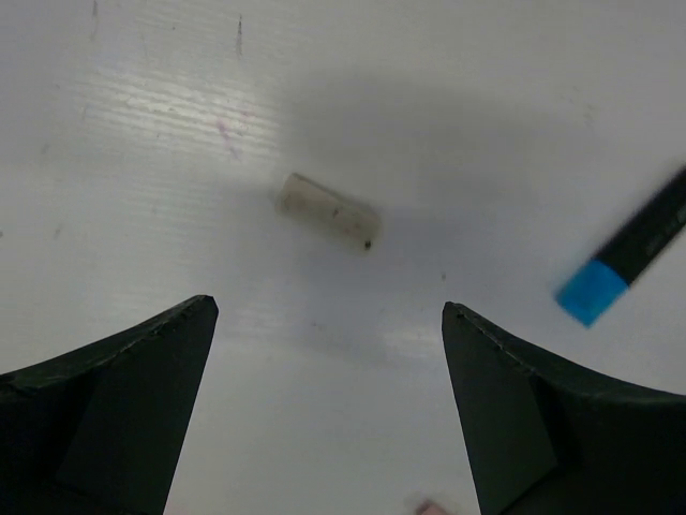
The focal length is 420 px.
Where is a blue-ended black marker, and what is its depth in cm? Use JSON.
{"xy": [615, 267], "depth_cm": 23.2}
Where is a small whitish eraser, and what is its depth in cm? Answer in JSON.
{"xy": [341, 219], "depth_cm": 21.9}
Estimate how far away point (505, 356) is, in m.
0.09
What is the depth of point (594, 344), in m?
0.26
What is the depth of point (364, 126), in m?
0.21
